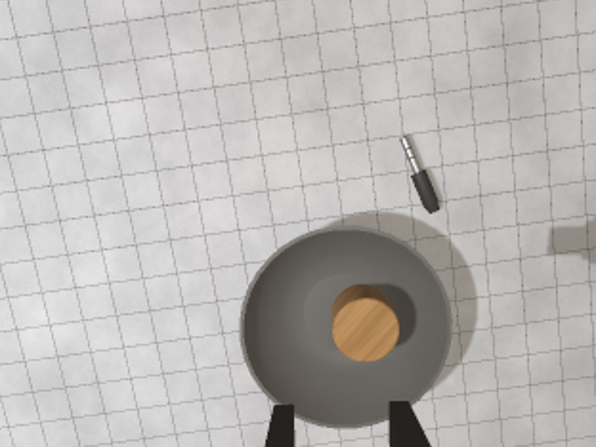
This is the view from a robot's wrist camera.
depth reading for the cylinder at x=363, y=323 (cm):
36.7
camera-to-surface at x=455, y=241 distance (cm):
40.3
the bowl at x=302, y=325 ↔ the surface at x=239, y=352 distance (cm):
5.8
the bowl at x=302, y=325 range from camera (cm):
41.3
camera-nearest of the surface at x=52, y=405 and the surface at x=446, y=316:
surface at x=446, y=316
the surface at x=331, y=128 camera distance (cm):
39.6
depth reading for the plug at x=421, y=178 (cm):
38.5
